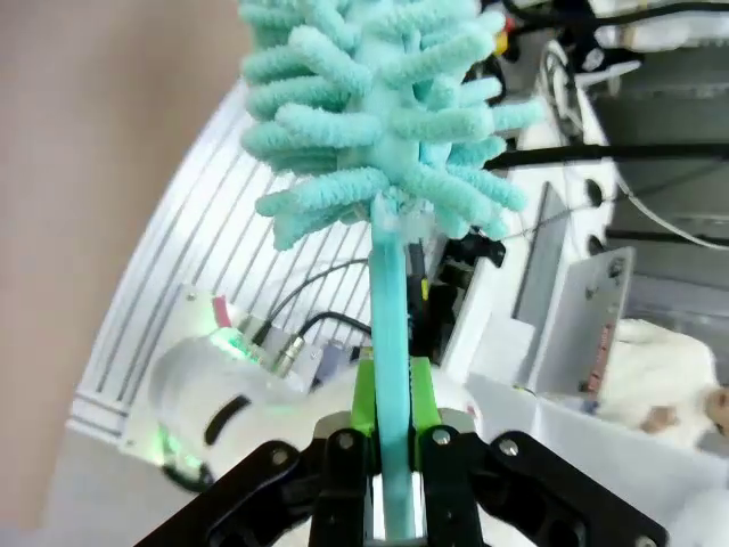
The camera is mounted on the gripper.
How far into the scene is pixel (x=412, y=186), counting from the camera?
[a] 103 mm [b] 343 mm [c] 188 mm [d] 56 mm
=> [a] 103 mm
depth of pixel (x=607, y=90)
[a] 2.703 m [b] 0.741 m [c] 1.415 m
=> [a] 2.703 m
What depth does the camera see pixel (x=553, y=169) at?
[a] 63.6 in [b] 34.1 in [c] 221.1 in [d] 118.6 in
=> [b] 34.1 in
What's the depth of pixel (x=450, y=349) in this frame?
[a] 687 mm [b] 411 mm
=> [a] 687 mm
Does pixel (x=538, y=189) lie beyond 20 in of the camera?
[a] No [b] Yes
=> [b] Yes
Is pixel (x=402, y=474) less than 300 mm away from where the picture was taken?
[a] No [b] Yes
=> [b] Yes
